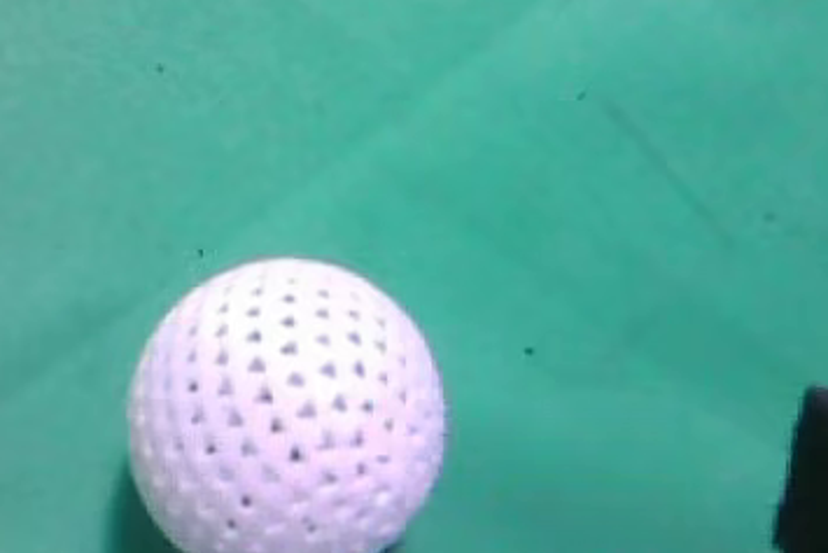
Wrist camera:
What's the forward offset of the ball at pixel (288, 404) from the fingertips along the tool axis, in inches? Still 0.4 inches.
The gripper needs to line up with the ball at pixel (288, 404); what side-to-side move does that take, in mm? 12 millimetres to the left, approximately.
